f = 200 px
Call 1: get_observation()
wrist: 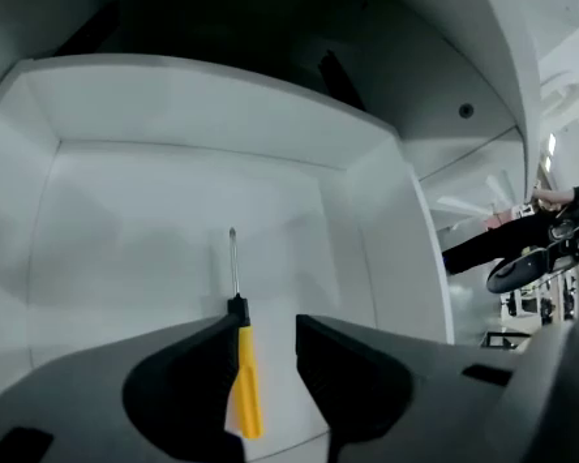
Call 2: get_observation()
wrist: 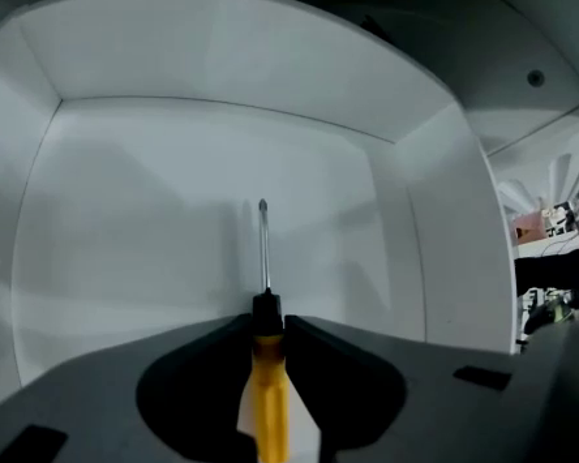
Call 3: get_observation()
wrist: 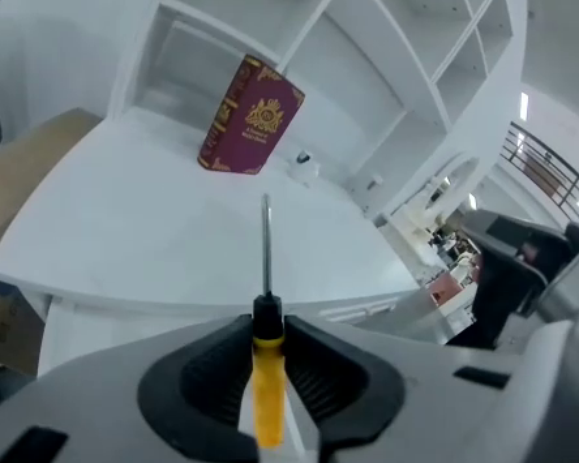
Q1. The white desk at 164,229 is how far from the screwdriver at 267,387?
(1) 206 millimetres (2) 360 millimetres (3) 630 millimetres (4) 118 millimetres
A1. 1

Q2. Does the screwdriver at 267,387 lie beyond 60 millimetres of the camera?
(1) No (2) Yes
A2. 2

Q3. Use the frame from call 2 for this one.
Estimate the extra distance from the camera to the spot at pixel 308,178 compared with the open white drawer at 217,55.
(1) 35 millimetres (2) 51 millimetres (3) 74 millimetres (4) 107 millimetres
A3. 2

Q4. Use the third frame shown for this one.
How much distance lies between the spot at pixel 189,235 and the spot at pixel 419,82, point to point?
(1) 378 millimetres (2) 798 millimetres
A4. 2

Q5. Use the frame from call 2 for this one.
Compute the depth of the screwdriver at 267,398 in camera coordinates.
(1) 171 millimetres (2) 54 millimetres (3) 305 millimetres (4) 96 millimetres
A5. 4

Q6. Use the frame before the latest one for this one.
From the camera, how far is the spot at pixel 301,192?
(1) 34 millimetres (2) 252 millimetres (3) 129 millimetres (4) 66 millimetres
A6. 3

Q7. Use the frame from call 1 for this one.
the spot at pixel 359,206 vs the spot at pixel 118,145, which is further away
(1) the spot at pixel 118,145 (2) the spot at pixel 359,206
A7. 2

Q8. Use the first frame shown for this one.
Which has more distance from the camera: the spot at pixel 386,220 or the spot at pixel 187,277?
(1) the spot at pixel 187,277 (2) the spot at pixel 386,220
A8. 2

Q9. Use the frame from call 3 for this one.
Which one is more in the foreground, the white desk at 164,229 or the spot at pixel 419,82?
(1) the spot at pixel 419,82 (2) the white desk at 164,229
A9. 2

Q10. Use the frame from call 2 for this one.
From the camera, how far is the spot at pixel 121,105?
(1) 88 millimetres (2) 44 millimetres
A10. 1

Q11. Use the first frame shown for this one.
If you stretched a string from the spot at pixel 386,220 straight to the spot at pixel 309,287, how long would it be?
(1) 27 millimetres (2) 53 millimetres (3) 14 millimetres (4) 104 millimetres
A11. 4

